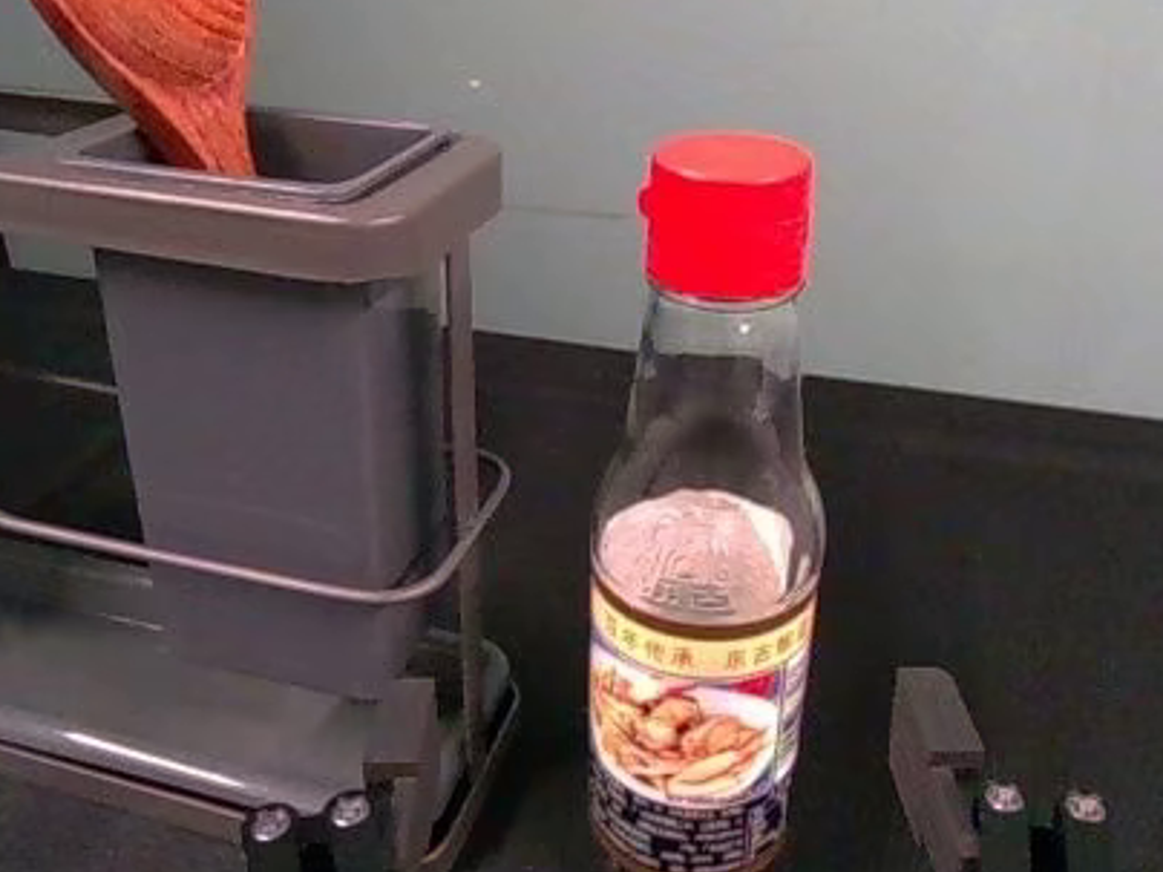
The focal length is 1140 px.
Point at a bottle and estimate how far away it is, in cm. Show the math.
Position in the image: (709, 505)
Edge pixels: (598, 519), (822, 530)
Apparent size = sqrt((822 - 598)^2 + (530 - 519)^2) = 224 px
Physical size: about 4.5 cm
Distance from the camera = focal length * physical size / apparent size = 1140 * 4.5 / 224 = 22.9 cm
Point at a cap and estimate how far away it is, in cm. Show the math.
Position in the image: (726, 202)
Edge pixels: (646, 217), (810, 217)
Apparent size = 810 - 646 = 164 px
Physical size: about 2.9 cm
Distance from the camera = focal length * physical size / apparent size = 1140 * 2.9 / 164 = 20.2 cm
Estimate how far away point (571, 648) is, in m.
0.341
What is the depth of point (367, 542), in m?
0.233
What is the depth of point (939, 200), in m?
0.756
